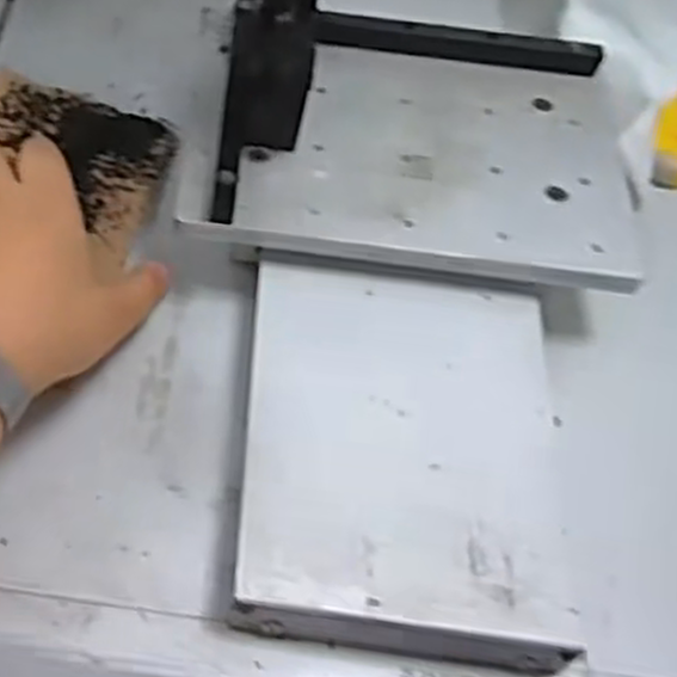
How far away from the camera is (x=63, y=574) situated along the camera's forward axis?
32.9 centimetres

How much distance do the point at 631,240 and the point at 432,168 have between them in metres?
0.088

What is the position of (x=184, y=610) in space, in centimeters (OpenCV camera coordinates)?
(-5.6, 9.9, 33.4)

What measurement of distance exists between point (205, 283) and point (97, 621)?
16.2cm

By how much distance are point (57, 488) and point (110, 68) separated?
10.01 inches

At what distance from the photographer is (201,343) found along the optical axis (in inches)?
15.86

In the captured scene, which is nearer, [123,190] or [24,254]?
[24,254]

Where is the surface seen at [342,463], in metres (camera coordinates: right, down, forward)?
(-0.001, 0.048, 0.361)

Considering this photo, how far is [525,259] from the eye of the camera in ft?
1.370

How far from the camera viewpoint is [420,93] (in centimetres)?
46.4

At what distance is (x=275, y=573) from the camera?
1.073ft

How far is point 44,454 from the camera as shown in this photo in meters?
0.355

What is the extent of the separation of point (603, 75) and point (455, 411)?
0.208 m

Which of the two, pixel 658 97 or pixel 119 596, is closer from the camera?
pixel 119 596

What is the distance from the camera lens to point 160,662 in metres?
0.321

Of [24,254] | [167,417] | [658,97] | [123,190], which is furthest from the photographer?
[658,97]

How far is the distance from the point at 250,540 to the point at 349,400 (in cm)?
7.4

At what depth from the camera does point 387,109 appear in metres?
0.453

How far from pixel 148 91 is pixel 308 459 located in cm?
23.6

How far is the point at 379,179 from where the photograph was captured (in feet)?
1.394

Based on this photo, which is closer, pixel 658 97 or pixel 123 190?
pixel 123 190

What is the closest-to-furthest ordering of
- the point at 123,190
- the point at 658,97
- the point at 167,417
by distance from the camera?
1. the point at 167,417
2. the point at 123,190
3. the point at 658,97

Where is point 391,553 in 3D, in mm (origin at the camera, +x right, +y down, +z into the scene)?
(17, 77, 343)
